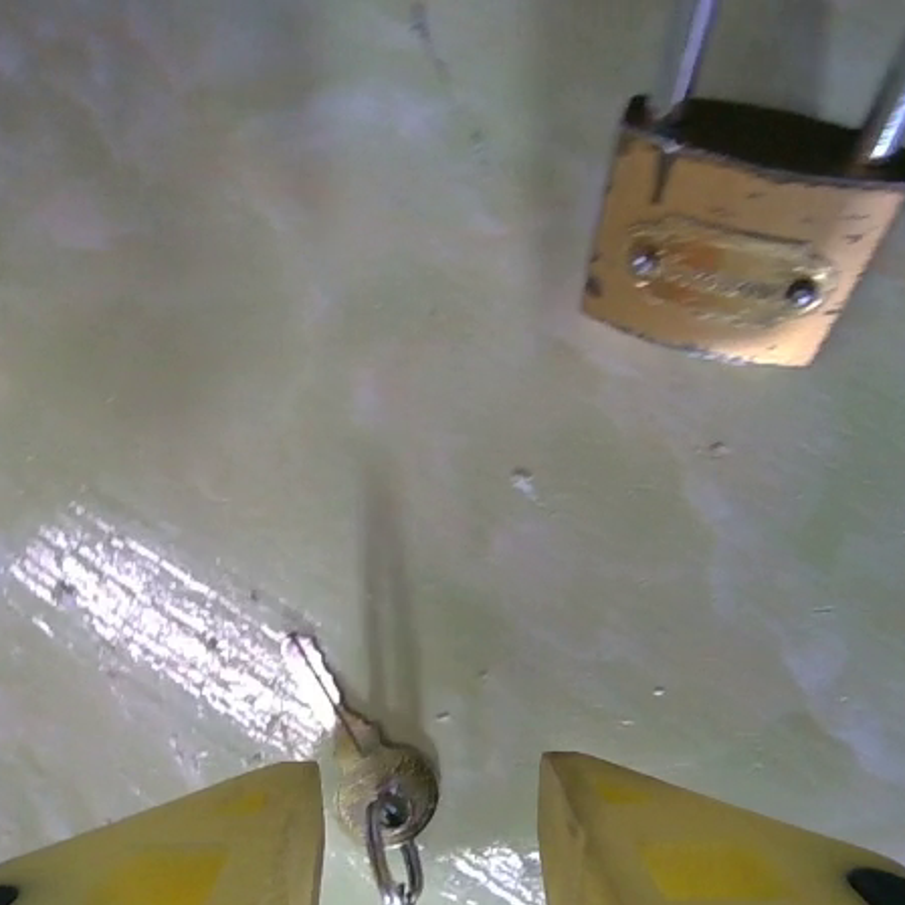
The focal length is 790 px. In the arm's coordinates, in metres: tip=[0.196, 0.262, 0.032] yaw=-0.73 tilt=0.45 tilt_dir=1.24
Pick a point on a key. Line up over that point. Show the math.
Key: pixel (352, 744)
Spot straight below the gripper: (457, 733)
Gap right in the picture: about -0.016 m
Gap up in the picture: about -0.002 m
Picture right, in the arm's axes = (cos(yaw), sin(yaw)) = (cos(-0.73), sin(-0.73)) = (0.745, -0.667)
Picture up, in the arm's axes = (-sin(yaw), cos(yaw)) = (0.667, 0.745)
Move = gap right * picture right + gap up * picture up = -0.016 * (0.745, -0.667) + (-0.002) * (0.667, 0.745) = (-0.013, 0.009) m
Goal = tip + move = (0.196, 0.262) + (-0.013, 0.009) = (0.183, 0.271) m
Length of the move = sqrt((-0.013)^2 + 0.009^2) = 0.016 m
Lined up already (within 0.02 m)? 0.016 < 0.02, so yes
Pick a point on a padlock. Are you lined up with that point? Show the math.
Padlock: pixel (744, 253)
Spot straight below the gripper: (457, 733)
Gap right in the picture: about 0.035 m
Gap up in the picture: about 0.061 m
Picture right, in the arm's axes = (cos(yaw), sin(yaw)) = (cos(-0.73), sin(-0.73)) = (0.745, -0.667)
Picture up, in the arm's axes = (-sin(yaw), cos(yaw)) = (0.667, 0.745)
Move = gap right * picture right + gap up * picture up = 0.035 * (0.745, -0.667) + 0.061 * (0.667, 0.745) = (0.067, 0.022) m
Goal = tip + move = (0.196, 0.262) + (0.067, 0.022) = (0.263, 0.284) m
Length of the move = sqrt(0.067^2 + 0.022^2) = 0.071 m
Lined up (within 0.02 m)? 0.071 >= 0.02, so no
